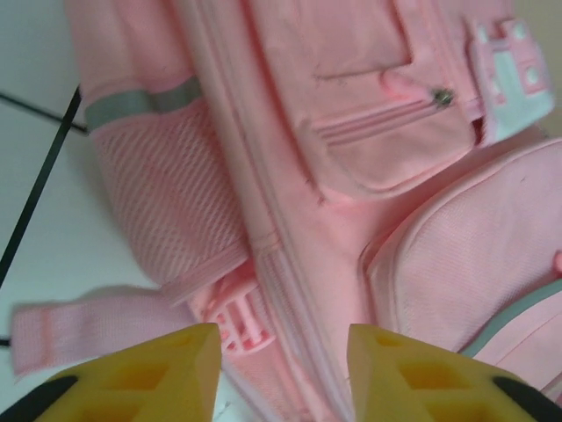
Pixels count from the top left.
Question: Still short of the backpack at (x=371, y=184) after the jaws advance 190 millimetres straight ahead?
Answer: no

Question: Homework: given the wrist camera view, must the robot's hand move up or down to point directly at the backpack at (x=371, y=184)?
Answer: up

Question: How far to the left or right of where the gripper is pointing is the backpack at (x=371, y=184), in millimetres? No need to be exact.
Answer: right 39 millimetres

